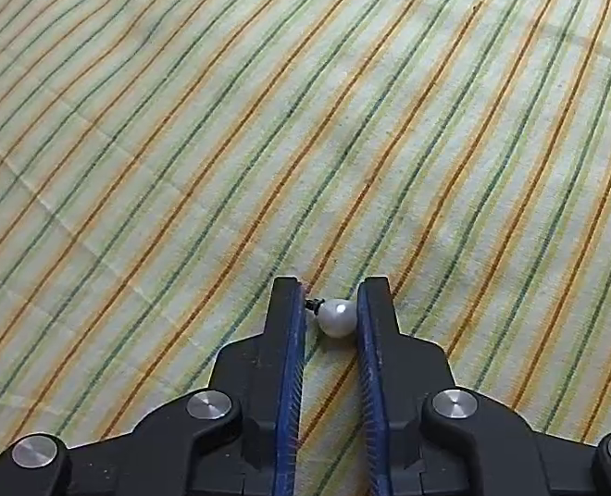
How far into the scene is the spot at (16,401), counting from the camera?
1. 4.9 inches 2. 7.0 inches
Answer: 1. 4.9 inches
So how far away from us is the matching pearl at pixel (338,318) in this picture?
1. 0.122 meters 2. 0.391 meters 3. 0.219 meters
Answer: 1. 0.122 meters
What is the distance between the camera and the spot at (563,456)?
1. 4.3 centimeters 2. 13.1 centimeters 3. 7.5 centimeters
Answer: 3. 7.5 centimeters
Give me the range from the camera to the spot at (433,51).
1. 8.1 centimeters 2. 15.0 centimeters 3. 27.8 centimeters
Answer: 2. 15.0 centimeters
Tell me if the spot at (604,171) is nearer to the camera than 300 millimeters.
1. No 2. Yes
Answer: 2. Yes
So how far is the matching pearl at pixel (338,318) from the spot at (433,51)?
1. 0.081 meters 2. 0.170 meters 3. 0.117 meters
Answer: 1. 0.081 meters
